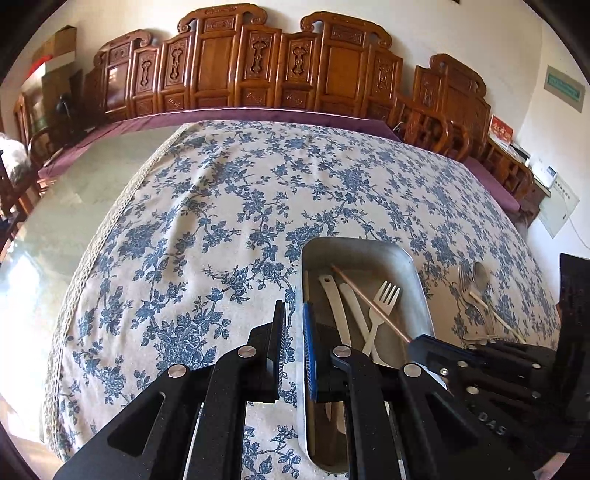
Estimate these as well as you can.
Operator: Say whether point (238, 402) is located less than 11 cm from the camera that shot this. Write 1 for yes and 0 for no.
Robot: 1
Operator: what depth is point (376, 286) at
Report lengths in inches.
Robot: 9.9
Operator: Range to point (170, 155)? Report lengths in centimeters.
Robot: 40.9
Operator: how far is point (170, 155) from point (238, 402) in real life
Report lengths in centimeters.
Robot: 50.4
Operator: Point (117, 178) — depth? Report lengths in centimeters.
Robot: 35.2
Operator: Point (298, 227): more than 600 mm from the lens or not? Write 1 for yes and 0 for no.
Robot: 0
